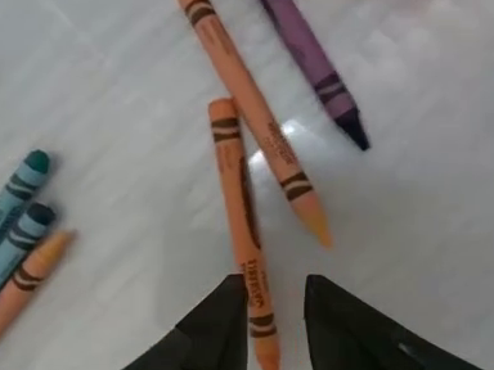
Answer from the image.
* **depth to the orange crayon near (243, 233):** 12 cm.
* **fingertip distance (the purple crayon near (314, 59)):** 7 cm.
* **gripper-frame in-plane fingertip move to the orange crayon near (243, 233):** Left 1 cm; up 1 cm.
